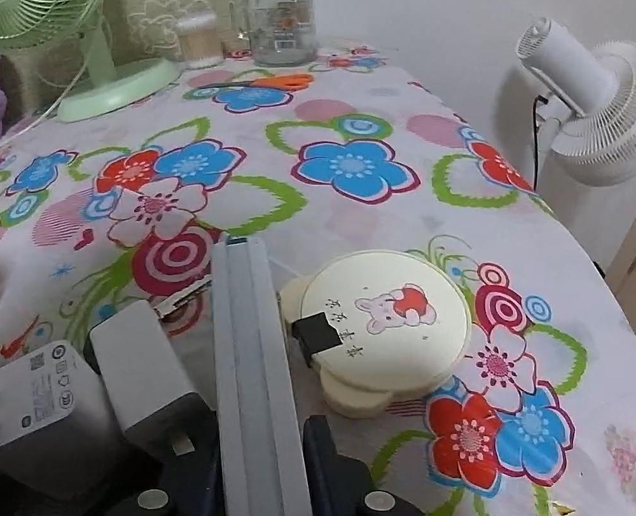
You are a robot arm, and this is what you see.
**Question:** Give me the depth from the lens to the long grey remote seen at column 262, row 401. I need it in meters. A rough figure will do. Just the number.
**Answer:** 0.09

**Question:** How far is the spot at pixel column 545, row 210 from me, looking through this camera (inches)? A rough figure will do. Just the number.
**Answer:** 9

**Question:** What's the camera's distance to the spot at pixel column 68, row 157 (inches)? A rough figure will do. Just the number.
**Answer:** 12

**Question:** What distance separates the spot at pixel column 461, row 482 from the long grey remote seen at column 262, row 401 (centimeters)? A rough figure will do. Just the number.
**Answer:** 8

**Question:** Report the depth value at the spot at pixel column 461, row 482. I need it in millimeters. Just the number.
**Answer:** 114

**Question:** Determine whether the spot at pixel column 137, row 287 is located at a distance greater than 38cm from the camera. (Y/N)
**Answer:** N

